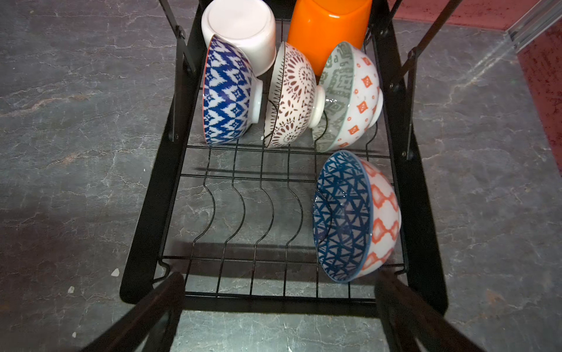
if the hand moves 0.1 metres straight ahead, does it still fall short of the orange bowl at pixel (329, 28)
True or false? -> True
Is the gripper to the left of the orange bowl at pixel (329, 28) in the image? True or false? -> True
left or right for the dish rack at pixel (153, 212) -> Left
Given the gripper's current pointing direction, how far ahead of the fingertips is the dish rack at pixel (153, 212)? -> 0.099 metres
